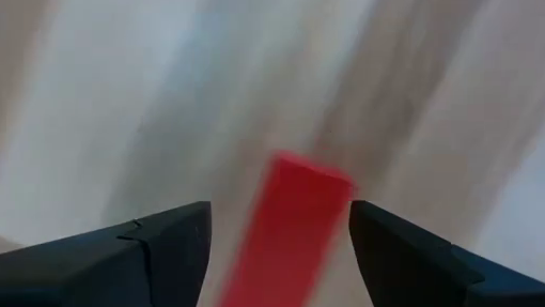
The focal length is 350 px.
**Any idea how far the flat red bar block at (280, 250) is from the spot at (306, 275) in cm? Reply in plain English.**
Somewhere around 1.5 centimeters.

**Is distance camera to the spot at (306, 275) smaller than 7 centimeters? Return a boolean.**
false

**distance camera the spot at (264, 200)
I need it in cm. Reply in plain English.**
Estimated at 12.9 centimeters.

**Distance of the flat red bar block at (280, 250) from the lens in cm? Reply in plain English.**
Close to 13.3 centimeters.

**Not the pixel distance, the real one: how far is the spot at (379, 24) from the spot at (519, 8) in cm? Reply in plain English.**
Straight line: 4.9 centimeters.

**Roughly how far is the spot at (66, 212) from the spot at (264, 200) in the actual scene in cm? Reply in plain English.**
7.3 centimeters or so.

